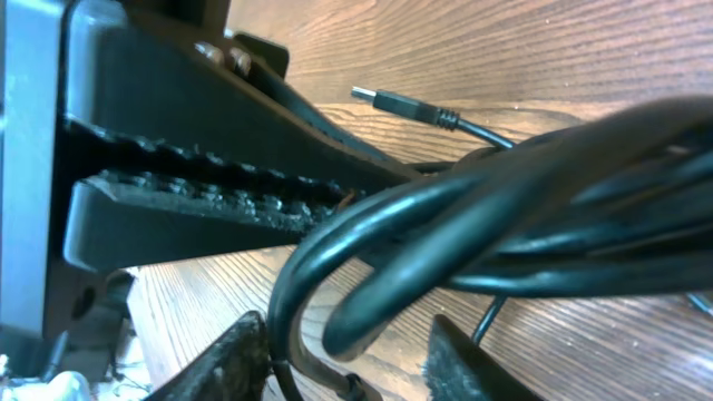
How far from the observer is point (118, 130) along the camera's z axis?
2.39 inches

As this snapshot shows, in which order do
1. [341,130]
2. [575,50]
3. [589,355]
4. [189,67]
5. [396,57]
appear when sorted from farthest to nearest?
[396,57] → [575,50] → [589,355] → [341,130] → [189,67]

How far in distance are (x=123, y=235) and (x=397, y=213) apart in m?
0.053

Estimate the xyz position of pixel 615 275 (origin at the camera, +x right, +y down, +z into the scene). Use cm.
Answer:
(5.3, 1.6, 7.2)

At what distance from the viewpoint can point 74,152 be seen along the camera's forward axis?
0.209ft

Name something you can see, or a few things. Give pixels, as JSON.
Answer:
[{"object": "small metal-tipped plug", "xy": [397, 103]}, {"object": "cables", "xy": [502, 223]}]

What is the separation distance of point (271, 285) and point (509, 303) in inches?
9.37

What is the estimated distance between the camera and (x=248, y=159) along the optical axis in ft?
0.230

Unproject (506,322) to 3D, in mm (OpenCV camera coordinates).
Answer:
(80, 65, 188)

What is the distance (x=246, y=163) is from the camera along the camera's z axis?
7.0 centimetres

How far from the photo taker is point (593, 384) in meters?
0.155

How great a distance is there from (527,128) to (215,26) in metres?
0.180

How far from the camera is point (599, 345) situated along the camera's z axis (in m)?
0.157

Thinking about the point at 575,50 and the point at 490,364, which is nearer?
the point at 490,364

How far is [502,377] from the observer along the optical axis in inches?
2.46

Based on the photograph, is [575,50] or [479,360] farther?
[575,50]

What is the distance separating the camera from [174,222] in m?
0.071
